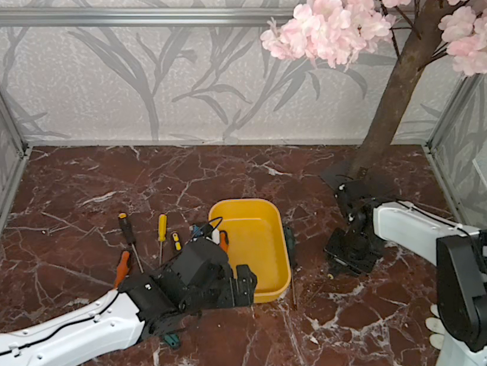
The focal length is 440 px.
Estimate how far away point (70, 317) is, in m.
0.512
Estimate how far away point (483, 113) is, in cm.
107.2
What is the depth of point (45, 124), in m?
1.218
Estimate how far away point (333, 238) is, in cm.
91.0
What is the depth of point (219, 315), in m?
0.918
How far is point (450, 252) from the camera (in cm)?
52.7
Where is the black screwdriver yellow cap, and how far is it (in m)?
(123, 220), 1.047 m
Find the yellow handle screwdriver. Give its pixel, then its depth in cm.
(162, 222), 104.8 cm
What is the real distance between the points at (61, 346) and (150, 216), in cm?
60.1
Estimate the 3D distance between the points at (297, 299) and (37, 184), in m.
0.716
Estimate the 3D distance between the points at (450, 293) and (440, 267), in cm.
3.3
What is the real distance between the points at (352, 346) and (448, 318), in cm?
36.4
